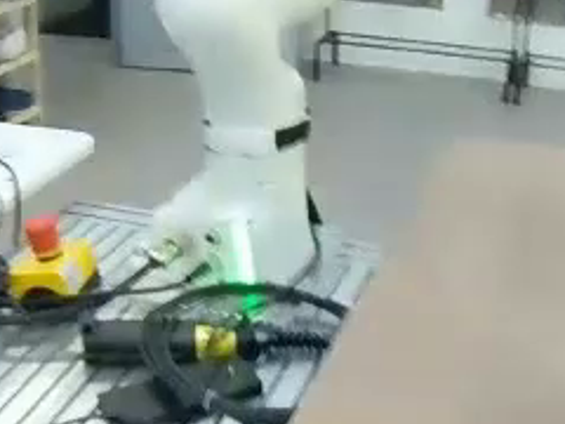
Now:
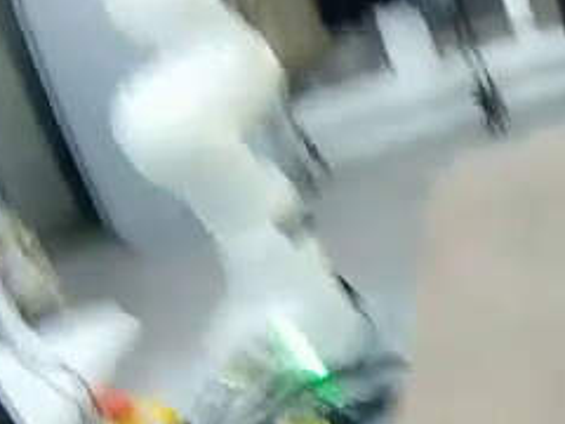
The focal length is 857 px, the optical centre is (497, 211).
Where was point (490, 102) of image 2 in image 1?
[516, 72]
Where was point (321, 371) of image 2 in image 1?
[251, 279]
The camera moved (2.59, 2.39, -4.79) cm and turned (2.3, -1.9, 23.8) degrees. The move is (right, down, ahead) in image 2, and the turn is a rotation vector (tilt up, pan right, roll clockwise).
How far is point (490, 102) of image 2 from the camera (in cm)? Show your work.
Match in image 1: (516, 72)
Lens distortion: small
Without the rotation = (516, 72) rotated by (-2.3, 1.9, -23.8) degrees = (493, 104)
Shift in x = 493 - 490 = 3 px, too small to triangulate
Depth by eye ≈ 395.1 cm
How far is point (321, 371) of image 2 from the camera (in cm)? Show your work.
Match in image 1: (251, 279)
Lens distortion: too large to triangulate
Depth by eye ≈ 94.5 cm
